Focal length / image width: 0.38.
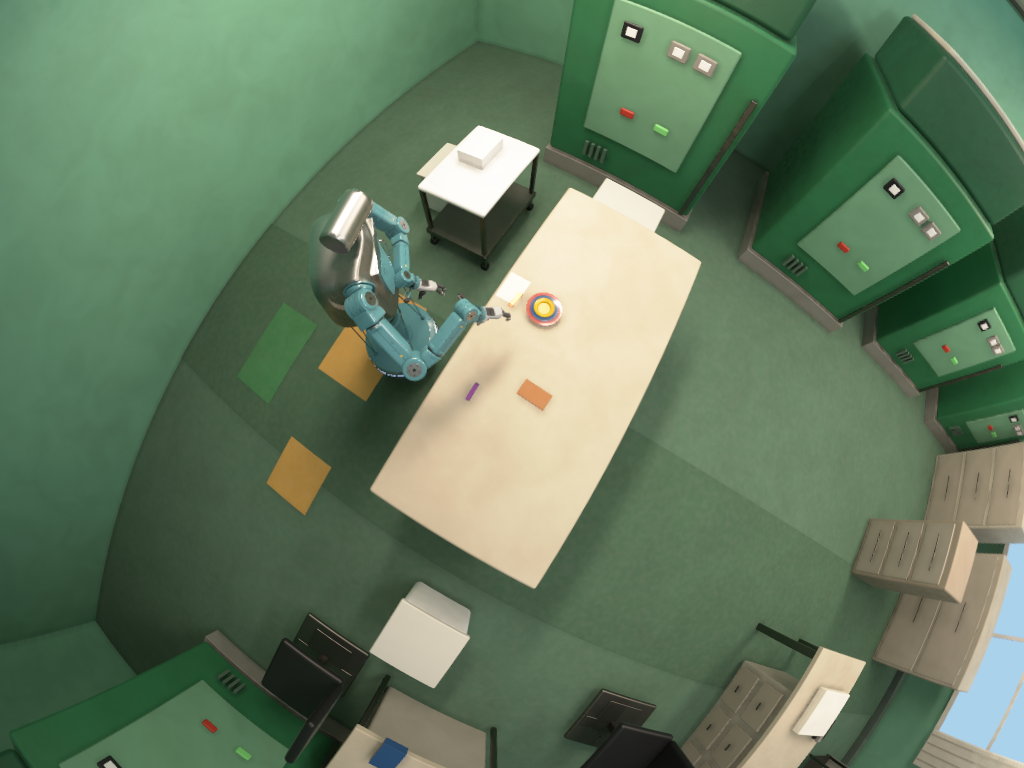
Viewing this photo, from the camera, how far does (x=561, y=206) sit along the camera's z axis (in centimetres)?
193.7

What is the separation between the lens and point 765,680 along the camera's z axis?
5.656ft

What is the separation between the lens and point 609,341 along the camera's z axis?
1.781 metres

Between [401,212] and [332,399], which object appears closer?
[332,399]

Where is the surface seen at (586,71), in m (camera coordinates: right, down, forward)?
(0.483, -2.026, 1.903)

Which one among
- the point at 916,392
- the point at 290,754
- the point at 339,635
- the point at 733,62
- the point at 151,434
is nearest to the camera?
the point at 290,754

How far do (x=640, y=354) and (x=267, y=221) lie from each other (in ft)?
10.197

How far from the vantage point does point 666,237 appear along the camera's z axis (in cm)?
280.1

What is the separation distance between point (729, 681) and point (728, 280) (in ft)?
10.682

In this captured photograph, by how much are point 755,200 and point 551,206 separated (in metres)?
2.060

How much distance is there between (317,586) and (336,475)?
810 millimetres

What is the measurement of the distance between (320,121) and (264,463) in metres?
2.792

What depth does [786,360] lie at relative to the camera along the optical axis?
2628 millimetres

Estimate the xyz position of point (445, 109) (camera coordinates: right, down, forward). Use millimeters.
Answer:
(-641, -2646, 3042)

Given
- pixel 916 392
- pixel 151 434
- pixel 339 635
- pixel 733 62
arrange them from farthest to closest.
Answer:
pixel 916 392, pixel 151 434, pixel 339 635, pixel 733 62

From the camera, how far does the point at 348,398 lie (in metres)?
2.426

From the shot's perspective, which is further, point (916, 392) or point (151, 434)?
point (916, 392)

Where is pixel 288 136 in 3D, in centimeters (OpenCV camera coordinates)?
(-178.3, -197.5, 228.1)

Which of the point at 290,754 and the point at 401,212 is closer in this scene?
the point at 290,754

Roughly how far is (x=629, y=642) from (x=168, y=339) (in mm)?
4123

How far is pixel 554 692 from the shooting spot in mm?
2054

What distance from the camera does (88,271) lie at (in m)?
1.270

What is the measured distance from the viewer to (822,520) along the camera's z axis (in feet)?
7.725
